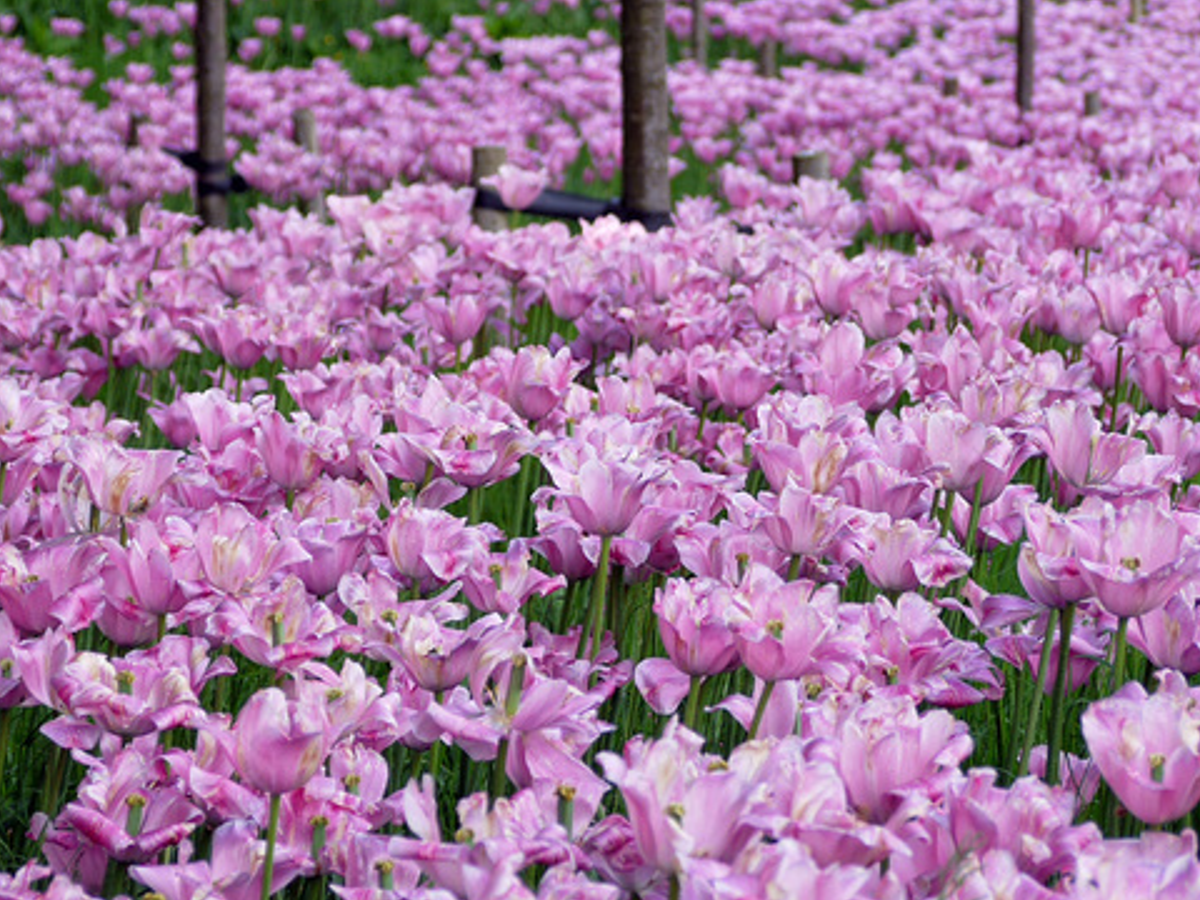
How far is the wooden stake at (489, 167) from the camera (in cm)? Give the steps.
Edges: (487, 143), (493, 231)
Real span ≈ 36.3 cm
Span in the image = √((493 − 487)² + (231 − 143)²) = 88 px
Focal length ≈ 1880 px
Depth = focal length × real span / span in the image = 1880 × 36.3 / 88 = 775.5 cm
